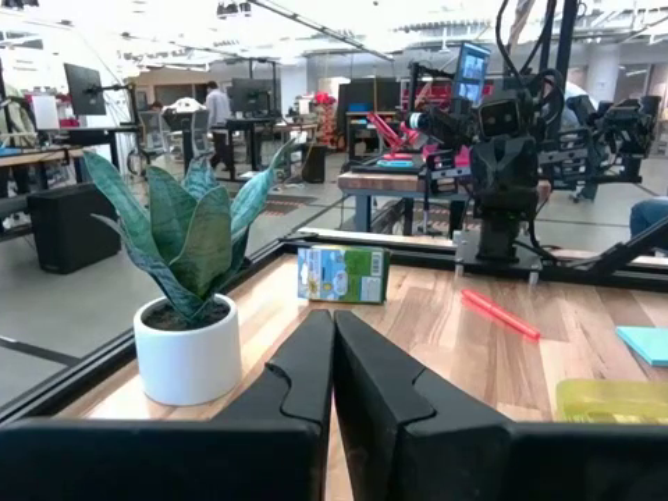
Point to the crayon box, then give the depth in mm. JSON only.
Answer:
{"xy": [344, 273], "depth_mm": 611}

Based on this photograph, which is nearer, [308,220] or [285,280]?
[285,280]

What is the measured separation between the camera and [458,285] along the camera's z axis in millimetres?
687

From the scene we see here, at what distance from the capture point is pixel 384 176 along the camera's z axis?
5.655ft

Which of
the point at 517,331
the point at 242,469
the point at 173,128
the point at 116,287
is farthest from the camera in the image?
the point at 173,128

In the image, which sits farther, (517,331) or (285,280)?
(285,280)

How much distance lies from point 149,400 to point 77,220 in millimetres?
3390

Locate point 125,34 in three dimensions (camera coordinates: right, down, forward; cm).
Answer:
(-238.8, -248.5, 497.9)

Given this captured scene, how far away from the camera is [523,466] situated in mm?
37

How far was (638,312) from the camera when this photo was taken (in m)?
0.599

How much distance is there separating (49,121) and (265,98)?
2.244 meters

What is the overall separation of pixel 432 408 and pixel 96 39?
5941 mm

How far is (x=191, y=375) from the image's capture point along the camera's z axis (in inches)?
15.23

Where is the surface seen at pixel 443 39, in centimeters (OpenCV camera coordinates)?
(120.6, -235.1, 513.0)

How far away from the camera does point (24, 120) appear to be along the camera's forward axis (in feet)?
11.164

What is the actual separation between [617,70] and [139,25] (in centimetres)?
517.3

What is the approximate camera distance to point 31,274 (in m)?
3.181

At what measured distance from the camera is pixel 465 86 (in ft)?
8.970
